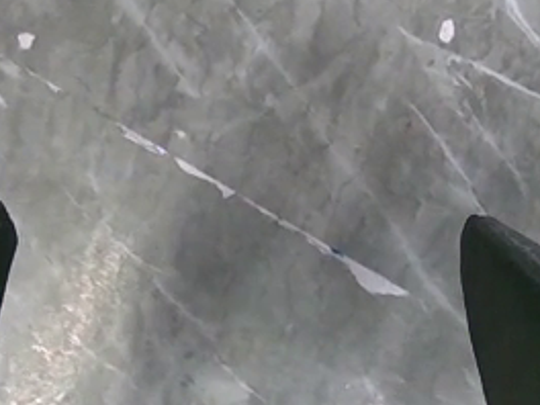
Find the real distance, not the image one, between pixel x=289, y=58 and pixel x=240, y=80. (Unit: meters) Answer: The distance is about 0.018 m.
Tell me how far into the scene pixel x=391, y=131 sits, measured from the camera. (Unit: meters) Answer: Somewhere near 0.268 m.
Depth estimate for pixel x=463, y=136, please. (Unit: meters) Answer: Its depth is about 0.269 m.
